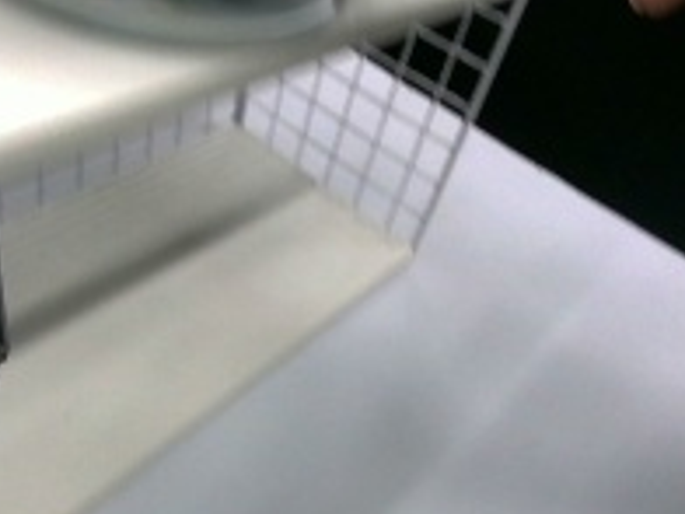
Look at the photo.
Operator: From where this photo was taken, how far away is the point at (249,372), in m? Tell me briefly.
Robot: It's about 0.368m away.
Operator: Which is closer: the point at (470,351), the point at (218,36)? Tell me briefly.
Robot: Closer: the point at (218,36)
Operator: Is it the point at (221,512) or the point at (260,277) that's closer to the camera? Tell me briefly.
Robot: That would be the point at (221,512).
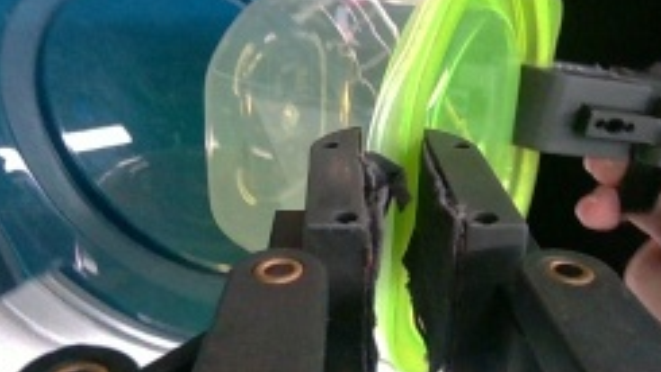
Operator: From where this photo was taken, how far away is the point at (654,225), in m? Tell me briefly.
Robot: It's about 0.231m away.
Operator: Is it the dark blue lid @ (71,109) or the point at (295,287) that's closer to the camera? Tell me briefly.
Robot: That would be the point at (295,287).
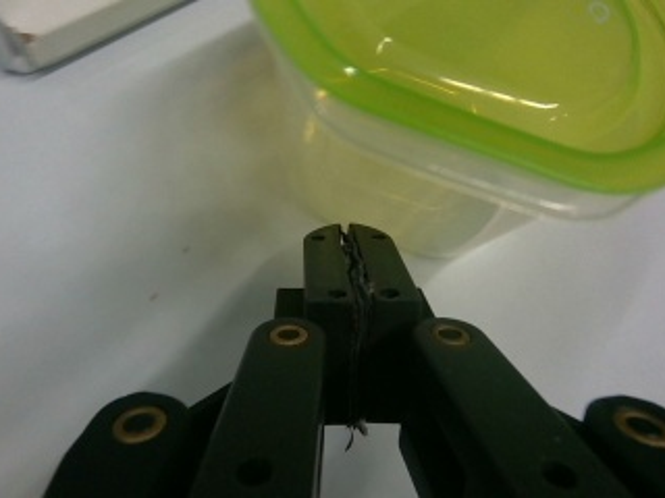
Operator: From where this photo was taken, how far away is the point at (242,218), in m? Tell me briefly.
Robot: It's about 0.126m away.
Operator: Is it the point at (447,303) or the point at (364,330) that's closer to the camera? Tell me briefly.
Robot: That would be the point at (364,330).
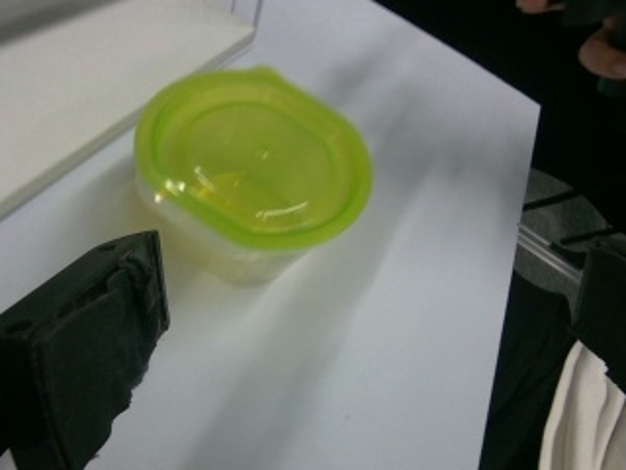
Operator: From where this photo was taken, how far away is the point at (55,255), in m? Tell me briefly.
Robot: It's about 0.198m away.
Operator: Is it the point at (89,71) or the tub @ (253,167) that's closer to the camera? Tell me briefly.
Robot: That would be the tub @ (253,167).
